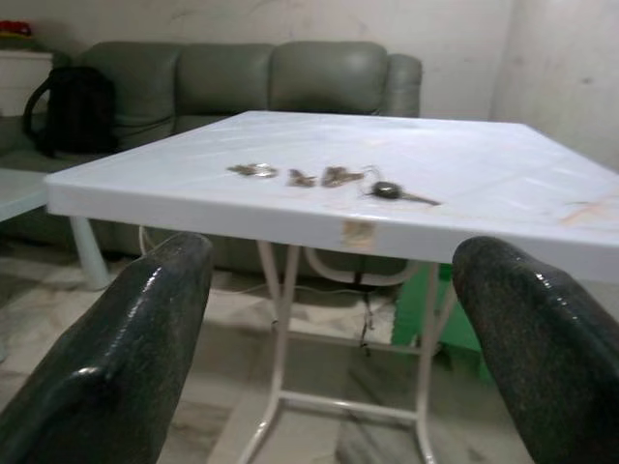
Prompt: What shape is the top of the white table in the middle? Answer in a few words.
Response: Flat and four-sided

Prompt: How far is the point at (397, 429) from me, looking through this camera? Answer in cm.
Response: 98 cm

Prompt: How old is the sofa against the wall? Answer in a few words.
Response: Can't tell from the photo

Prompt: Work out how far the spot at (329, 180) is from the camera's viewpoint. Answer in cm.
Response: 50 cm

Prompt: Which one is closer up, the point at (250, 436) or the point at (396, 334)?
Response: the point at (250, 436)

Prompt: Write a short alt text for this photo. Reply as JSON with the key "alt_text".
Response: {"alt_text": "Small items on a white folding table in a room with a sofa, seen between two dark gripper fingers"}

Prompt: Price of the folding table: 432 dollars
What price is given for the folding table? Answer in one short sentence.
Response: The price given for the folding table is 432 dollars.

